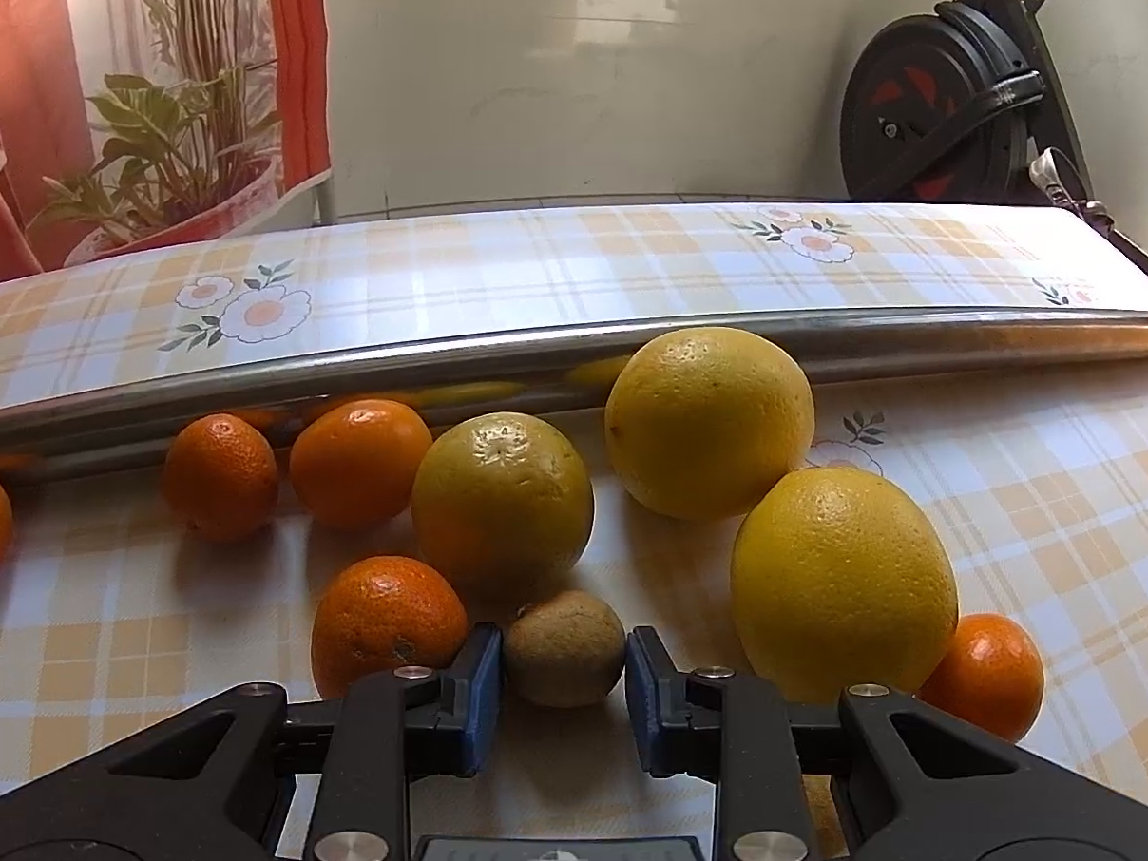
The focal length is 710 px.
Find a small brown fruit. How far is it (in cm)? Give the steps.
Location: (564, 646)
Endpoints: (564, 592), (564, 707)
Size in pixels = 707 - 592 = 115 px
Real size ≈ 2.5 cm
Depth = focal length × real size / size in pixels = 710 × 2.5 / 115 = 15.4 cm
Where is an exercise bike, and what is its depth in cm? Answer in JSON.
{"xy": [955, 110], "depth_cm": 91.0}
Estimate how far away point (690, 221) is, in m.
0.35
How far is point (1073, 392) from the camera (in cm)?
27.2
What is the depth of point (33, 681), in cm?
15.3
